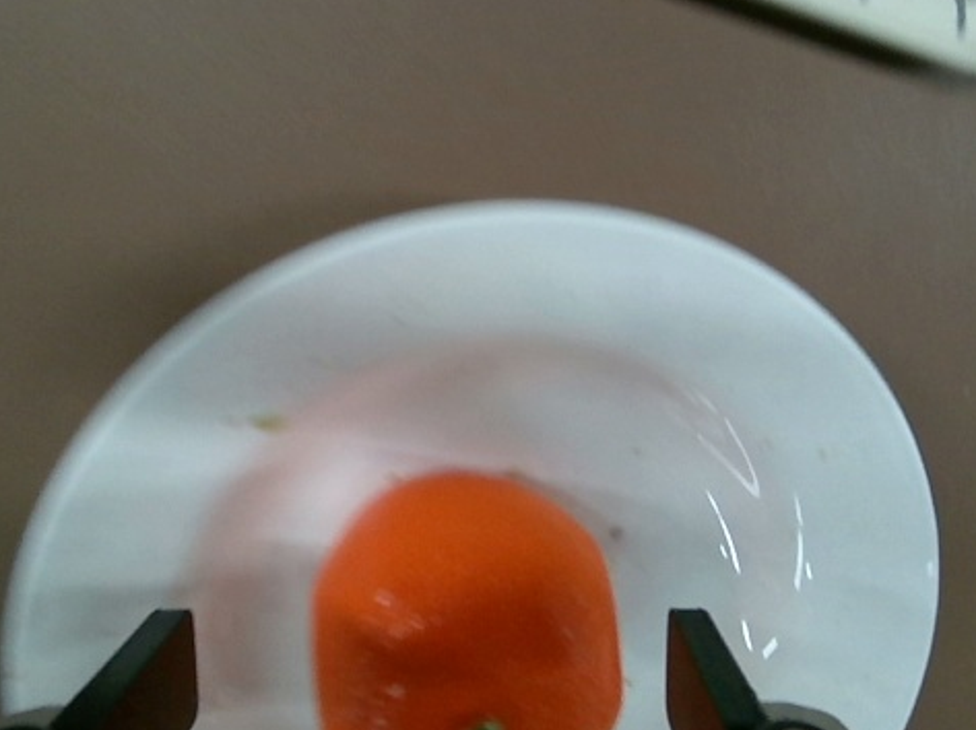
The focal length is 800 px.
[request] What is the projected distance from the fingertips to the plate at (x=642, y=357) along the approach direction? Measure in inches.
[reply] 1.3 inches
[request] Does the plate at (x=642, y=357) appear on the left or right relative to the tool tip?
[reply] right
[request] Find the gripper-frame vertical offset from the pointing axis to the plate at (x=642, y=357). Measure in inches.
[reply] up by 2.0 inches
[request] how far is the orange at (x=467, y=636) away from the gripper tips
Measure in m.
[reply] 0.009 meters
